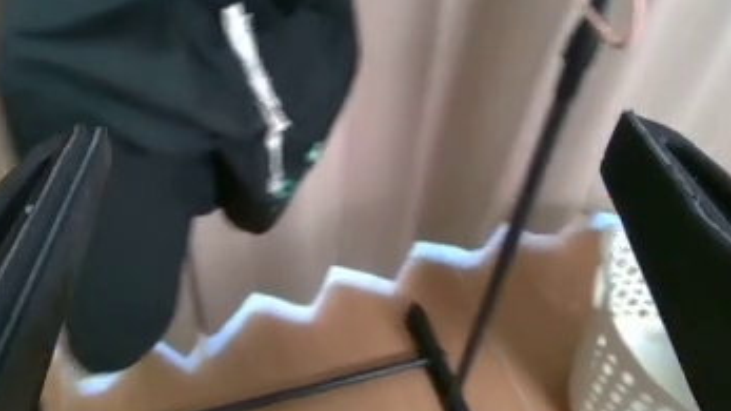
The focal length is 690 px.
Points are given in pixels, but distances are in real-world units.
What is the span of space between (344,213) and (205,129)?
857mm

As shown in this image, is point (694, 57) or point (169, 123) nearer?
point (169, 123)

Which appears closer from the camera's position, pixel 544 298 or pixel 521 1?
pixel 521 1

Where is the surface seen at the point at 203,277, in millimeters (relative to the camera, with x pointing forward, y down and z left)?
(1236, 128, 295)

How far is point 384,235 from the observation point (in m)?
1.38

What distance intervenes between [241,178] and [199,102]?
0.20 m

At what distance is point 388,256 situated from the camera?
1422 mm

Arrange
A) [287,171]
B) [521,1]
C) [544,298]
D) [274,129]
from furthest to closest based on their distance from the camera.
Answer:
[544,298], [521,1], [287,171], [274,129]

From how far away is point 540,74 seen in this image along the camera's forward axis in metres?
1.17

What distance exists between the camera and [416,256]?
1.48 metres

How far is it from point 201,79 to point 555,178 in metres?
1.10

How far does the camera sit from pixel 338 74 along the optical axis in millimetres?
763

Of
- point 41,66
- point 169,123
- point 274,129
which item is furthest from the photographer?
point 274,129

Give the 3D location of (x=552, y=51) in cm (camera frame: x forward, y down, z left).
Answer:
(113.0, -24.8, -29.6)

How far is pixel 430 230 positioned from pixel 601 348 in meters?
0.45

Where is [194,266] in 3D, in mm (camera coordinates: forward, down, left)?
(1194, 105, 300)

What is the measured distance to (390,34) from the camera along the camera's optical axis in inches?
39.88

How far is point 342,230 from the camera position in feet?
4.57

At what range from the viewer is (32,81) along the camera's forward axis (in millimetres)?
370

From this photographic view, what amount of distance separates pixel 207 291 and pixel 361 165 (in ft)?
1.22

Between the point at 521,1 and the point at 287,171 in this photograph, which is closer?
the point at 287,171

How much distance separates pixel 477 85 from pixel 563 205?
454mm

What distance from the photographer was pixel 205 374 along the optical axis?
1356mm
